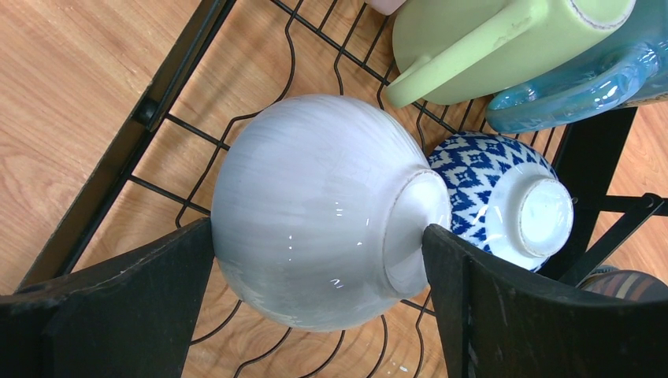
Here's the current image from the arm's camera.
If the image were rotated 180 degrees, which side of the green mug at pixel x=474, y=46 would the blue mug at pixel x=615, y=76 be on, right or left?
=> left
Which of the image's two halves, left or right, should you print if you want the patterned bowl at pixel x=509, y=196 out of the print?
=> left
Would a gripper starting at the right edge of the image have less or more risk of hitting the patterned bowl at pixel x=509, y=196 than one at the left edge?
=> more
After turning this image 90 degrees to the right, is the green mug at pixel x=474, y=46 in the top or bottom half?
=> bottom
